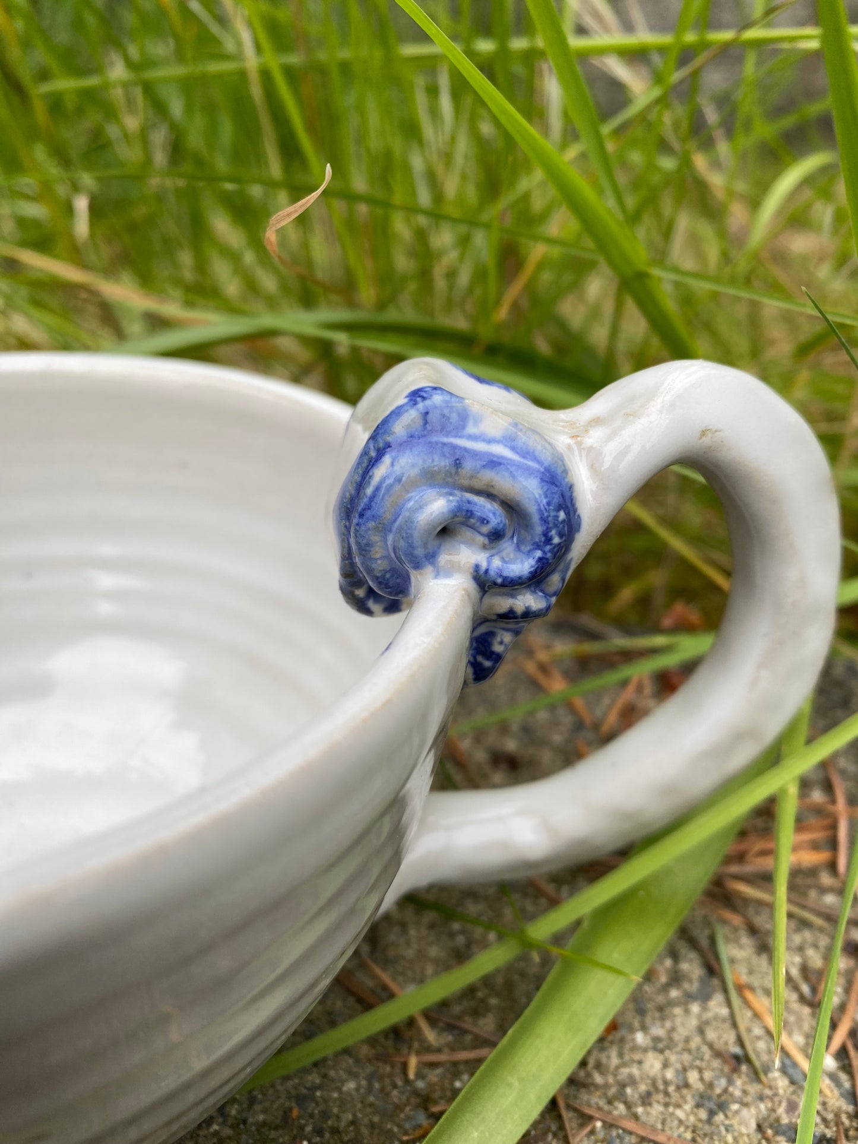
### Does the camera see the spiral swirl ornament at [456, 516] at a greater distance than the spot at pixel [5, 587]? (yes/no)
No

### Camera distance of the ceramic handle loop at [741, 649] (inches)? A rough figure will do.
Close to 8 in.

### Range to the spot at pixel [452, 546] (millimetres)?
The camera is 186 mm from the spot at pixel [452, 546].

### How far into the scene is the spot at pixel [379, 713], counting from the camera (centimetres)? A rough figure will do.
Estimated at 16 cm.

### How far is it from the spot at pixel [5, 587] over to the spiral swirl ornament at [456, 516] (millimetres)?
Around 115 mm.

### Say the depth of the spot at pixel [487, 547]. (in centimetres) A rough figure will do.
About 19 cm from the camera.

